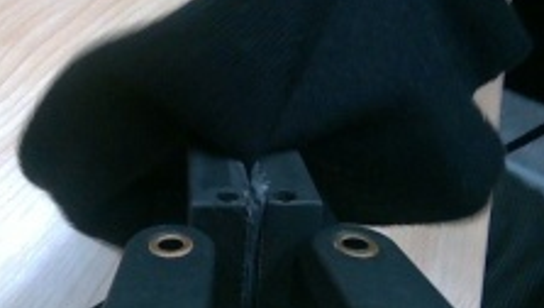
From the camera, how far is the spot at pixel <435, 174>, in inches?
5.1 in
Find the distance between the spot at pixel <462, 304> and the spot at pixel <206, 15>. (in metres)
0.185 m
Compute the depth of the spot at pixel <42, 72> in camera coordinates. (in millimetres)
261 mm
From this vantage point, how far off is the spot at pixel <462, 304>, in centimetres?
23.1 cm
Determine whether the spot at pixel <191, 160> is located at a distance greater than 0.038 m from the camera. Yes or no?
Yes
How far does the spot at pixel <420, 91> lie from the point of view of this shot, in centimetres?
11.4 cm
